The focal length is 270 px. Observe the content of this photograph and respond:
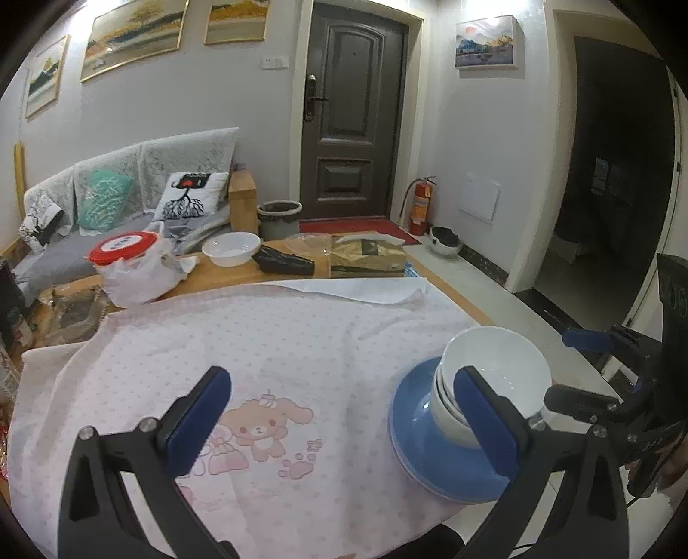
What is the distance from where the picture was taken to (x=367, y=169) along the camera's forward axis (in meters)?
2.095

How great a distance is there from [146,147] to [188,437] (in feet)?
5.812

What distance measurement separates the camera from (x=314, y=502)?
7.65 inches

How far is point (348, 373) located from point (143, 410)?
0.288 m

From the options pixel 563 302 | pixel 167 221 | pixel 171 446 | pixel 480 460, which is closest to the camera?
pixel 171 446

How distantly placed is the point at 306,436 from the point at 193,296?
33.9 centimetres

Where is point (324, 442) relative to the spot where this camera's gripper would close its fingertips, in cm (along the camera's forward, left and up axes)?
(12.5, 2.0, -13.1)

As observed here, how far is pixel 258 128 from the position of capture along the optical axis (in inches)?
55.87

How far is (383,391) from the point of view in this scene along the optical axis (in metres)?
0.321

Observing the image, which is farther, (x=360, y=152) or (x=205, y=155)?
(x=360, y=152)

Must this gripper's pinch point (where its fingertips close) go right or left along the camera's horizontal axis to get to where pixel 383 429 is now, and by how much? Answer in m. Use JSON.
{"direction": "right", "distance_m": 0.047}

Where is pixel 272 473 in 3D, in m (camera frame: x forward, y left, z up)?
(0.216, 0.073, -0.188)

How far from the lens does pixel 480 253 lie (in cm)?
167.8

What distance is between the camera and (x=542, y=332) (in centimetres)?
114.6

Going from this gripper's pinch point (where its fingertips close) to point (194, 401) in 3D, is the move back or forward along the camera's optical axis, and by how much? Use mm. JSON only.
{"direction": "back", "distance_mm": 50}

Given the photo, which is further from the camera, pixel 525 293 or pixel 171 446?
pixel 525 293

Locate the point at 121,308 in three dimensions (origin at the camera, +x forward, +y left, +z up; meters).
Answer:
(0.376, 0.430, -0.033)

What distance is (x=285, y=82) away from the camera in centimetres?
130.1

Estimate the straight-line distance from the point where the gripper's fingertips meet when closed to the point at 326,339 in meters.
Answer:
0.268

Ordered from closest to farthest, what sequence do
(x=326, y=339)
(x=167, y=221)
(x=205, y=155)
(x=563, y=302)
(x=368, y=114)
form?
1. (x=326, y=339)
2. (x=167, y=221)
3. (x=205, y=155)
4. (x=563, y=302)
5. (x=368, y=114)

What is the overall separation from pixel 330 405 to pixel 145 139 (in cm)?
186.1

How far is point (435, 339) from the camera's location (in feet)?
1.331

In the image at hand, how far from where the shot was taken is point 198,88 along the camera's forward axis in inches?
43.06

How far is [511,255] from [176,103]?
7.724ft

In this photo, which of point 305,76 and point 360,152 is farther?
point 360,152

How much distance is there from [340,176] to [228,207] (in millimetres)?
1088

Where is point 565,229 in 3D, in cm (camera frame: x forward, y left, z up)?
(200.9, -237.3, 65.4)
